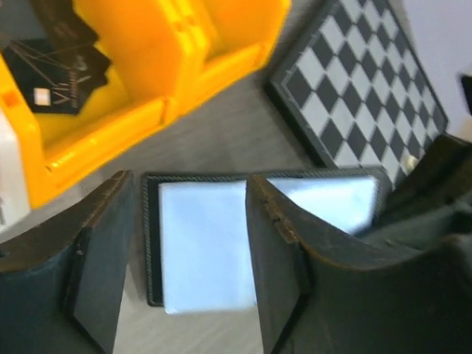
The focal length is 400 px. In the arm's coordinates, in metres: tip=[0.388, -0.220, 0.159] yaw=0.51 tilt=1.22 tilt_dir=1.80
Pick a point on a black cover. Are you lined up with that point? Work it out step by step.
Black cover: pixel (153, 179)
Going straight down, the gripper lands at: (56, 203)
Offset right in the image ~ 0.045 m
Offset up in the image ~ 0.015 m
Image right, in the arm's axes = (cos(yaw), sin(yaw)) = (cos(0.51), sin(0.51)) = (0.873, 0.488)
Image up, in the arm's axes = (-sin(yaw), cos(yaw)) = (-0.488, 0.873)
Move = offset right * image right + offset up * image up = 0.045 * (0.873, 0.488) + 0.015 * (-0.488, 0.873) = (0.032, 0.035) m
Target = tip + move = (0.388, -0.220) + (0.032, 0.035) = (0.420, -0.185) m
Distance to move = sqrt(0.032**2 + 0.035**2) = 0.047 m
Lined up (within 0.02 m)? 0.047 >= 0.02, so no
